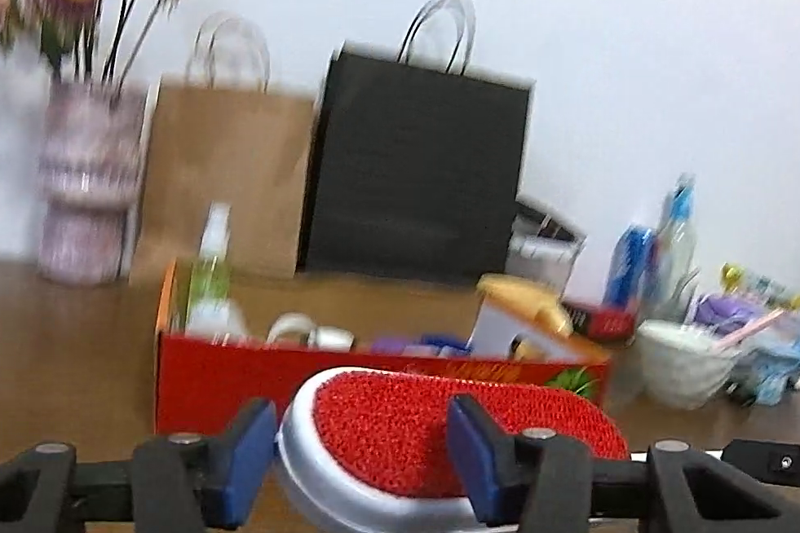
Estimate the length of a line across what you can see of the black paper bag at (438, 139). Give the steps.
Real size ≈ 26.2 cm
Edge pixels: (316, 125), (523, 149)
Apparent size = √((523 − 316)² + (149 − 125)²) = 208 px
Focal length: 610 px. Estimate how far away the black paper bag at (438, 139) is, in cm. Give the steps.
Distance = focal length × real size ÷ apparent size = 610 × 26.2 ÷ 208 = 76.8 cm
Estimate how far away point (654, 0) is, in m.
0.869
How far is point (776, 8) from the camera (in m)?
0.916
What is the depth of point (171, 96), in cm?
73.7
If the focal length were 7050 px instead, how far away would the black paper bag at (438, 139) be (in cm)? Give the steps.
Distance = focal length × real size ÷ apparent size = 7050 × 26.2 ÷ 208 = 888.0 cm
